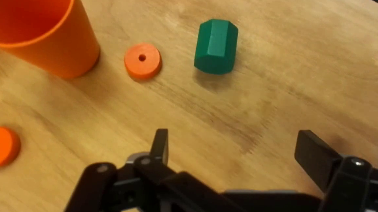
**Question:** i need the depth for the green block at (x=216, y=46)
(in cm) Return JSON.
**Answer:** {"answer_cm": 21.3}

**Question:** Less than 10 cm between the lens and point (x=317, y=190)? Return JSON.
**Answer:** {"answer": false}

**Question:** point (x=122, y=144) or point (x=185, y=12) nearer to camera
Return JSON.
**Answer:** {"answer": "point (x=122, y=144)"}

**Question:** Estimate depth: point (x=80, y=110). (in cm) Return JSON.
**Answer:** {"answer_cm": 23.5}

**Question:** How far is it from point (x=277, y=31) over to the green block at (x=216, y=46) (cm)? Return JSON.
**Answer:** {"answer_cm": 8.8}

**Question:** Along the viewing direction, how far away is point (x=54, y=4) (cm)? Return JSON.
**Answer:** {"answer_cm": 22.2}

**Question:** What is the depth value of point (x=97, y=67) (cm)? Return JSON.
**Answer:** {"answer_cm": 24.7}

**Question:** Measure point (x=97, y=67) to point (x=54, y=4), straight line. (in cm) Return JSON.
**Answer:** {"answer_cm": 6.6}

